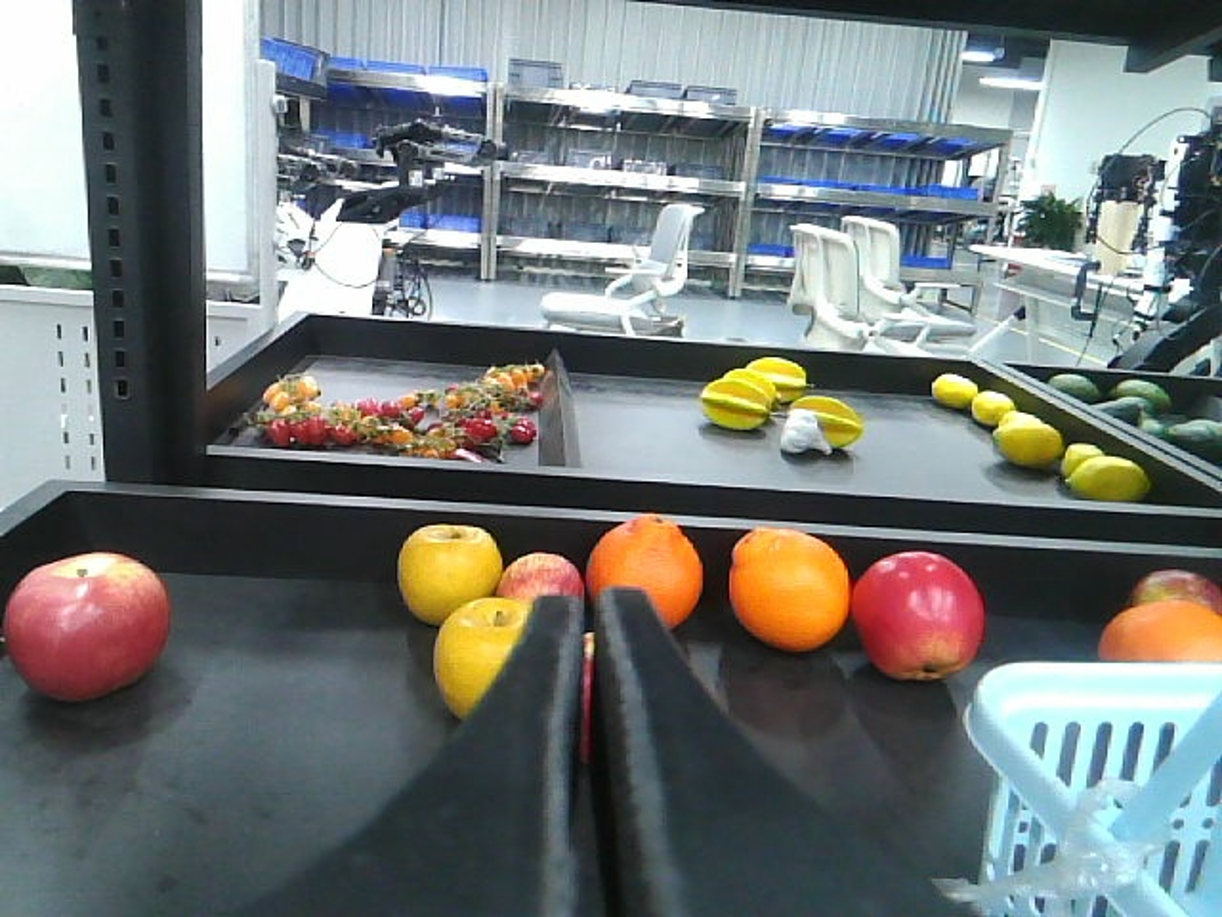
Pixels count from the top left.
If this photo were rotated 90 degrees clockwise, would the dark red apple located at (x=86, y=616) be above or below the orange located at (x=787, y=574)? Above.
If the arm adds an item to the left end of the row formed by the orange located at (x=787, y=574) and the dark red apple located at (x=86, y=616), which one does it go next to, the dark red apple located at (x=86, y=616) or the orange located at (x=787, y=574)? The dark red apple.
